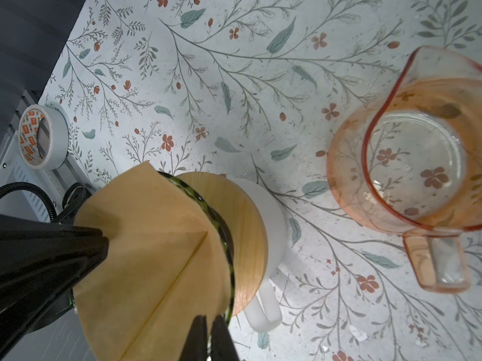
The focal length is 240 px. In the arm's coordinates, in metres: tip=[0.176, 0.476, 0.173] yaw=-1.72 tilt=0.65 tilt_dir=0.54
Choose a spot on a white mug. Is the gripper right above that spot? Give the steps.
White mug: at (264, 316)
Where the gripper would land: (242, 287)
Offset right in the picture: about -0.011 m (as if seen from straight overhead; perspective puts the point's pixel right of the landing spot)
Offset up in the picture: about -0.063 m
Picture right, in the arm's axes = (cos(yaw), sin(yaw)) = (cos(-1.72), sin(-1.72)) = (-0.149, -0.989)
Picture up, in the arm's axes = (-sin(yaw), cos(yaw)) = (0.989, -0.149)
Move = offset right * picture right + offset up * picture up = -0.011 * (-0.149, -0.989) + (-0.063) * (0.989, -0.149) = (-0.061, 0.020) m
Goal = tip + move = (0.176, 0.476) + (-0.061, 0.020) = (0.115, 0.496) m
Length of the move = sqrt((-0.061)^2 + 0.020^2) = 0.064 m
Lined up (within 0.02 m)? 0.064 >= 0.02, so no
